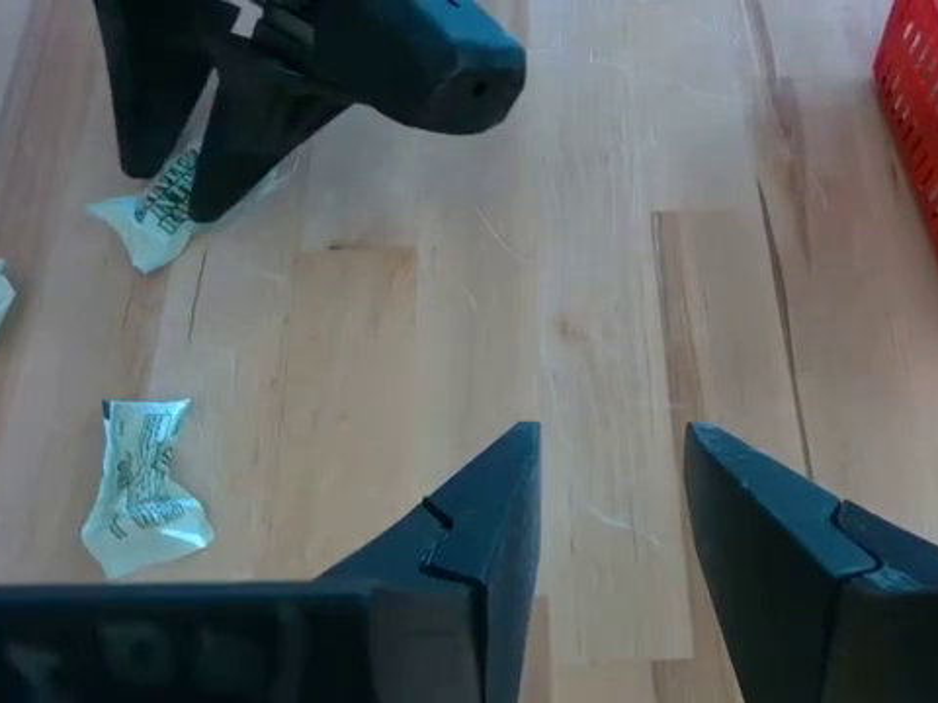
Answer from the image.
tool tip to the small pale crinkly packet @ (x=147, y=528), in tool frame
Measure in centimetres. -> left: 14 centimeters, down: 6 centimeters, forward: 6 centimeters
